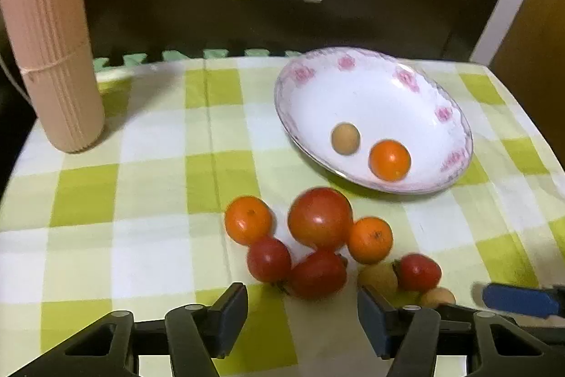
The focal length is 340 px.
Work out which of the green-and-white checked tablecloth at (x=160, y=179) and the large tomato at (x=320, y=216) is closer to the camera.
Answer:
The large tomato is in front.
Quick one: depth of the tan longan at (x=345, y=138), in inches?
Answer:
Maybe 10.4 inches.
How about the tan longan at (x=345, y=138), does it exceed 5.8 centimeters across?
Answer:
No
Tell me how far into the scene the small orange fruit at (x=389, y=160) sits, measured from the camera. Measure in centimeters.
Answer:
I'd estimate 25.0 centimeters.
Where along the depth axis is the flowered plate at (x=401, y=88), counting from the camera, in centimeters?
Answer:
33.1 centimeters or so.
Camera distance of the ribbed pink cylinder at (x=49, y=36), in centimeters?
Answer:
Maybe 14.6 centimeters.
